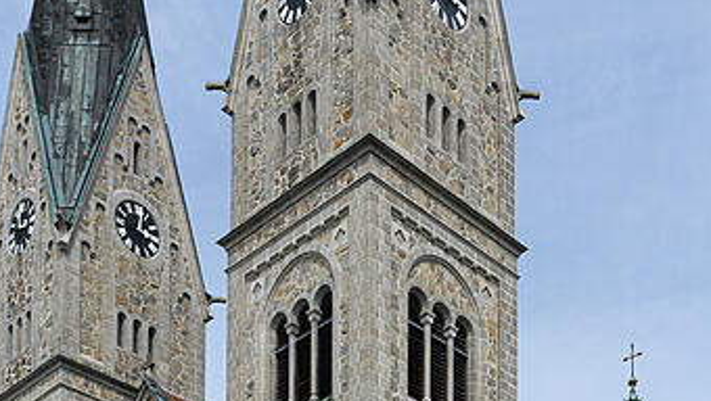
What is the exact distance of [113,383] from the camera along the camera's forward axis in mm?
45437

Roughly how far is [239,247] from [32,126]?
1178 centimetres

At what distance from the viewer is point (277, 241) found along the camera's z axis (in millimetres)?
37863

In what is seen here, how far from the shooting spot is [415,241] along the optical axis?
3645 cm

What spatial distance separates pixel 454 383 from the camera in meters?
36.6

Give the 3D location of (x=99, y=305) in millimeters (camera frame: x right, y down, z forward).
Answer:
(-6332, 2618, 46188)

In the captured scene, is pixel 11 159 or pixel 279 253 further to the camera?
pixel 11 159

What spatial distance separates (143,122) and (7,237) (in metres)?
4.62

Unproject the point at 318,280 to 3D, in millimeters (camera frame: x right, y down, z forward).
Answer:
(-718, 1588, 36455)

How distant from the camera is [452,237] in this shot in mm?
37330

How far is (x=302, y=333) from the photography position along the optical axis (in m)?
36.7

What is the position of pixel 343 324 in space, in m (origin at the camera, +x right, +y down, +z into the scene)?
(-0.22, 2.37, 35.10)

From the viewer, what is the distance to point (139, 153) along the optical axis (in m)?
48.9

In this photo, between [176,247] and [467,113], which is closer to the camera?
[467,113]

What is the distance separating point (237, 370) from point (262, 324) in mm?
1127

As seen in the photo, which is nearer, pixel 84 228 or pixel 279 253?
pixel 279 253

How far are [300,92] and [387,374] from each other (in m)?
7.01

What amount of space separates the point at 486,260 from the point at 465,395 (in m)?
2.98

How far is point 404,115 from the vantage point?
122ft

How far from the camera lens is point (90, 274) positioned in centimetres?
4633

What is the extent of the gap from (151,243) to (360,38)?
520 inches
